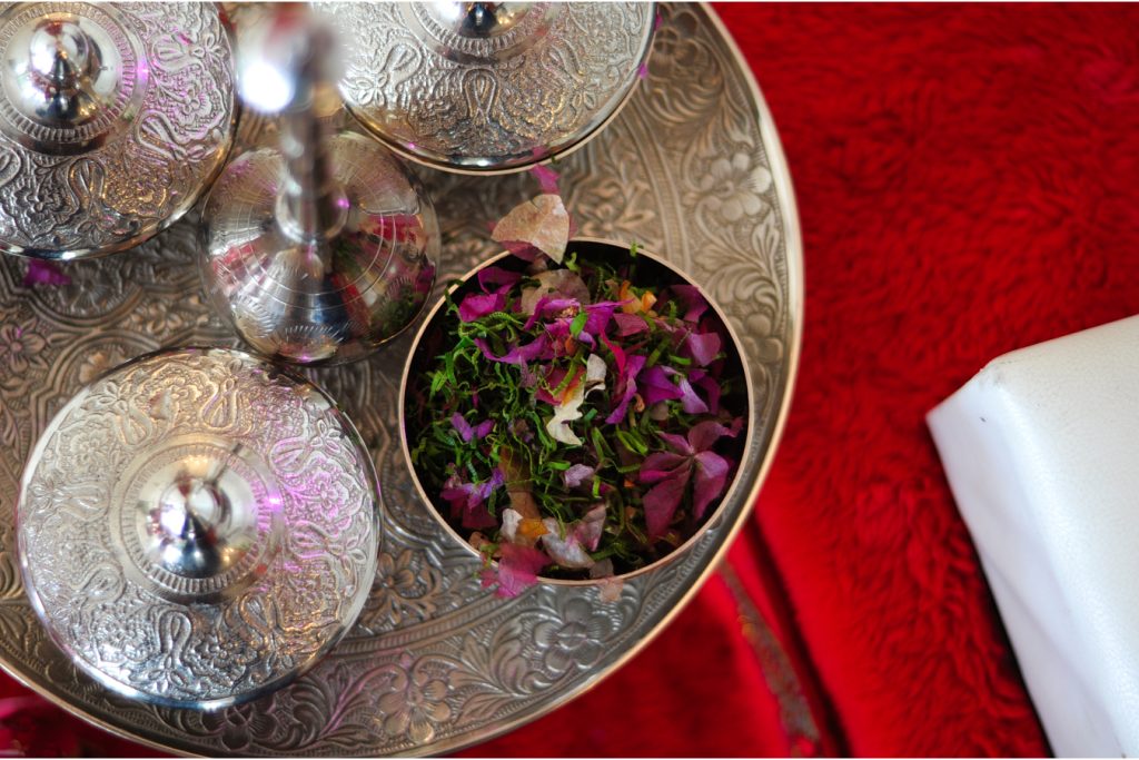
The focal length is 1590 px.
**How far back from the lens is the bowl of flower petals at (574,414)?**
470 millimetres

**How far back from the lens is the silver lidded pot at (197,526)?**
474 millimetres

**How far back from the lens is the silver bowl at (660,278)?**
507 millimetres

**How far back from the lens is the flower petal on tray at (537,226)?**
486 millimetres

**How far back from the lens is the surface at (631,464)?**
487 millimetres

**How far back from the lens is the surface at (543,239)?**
486 millimetres

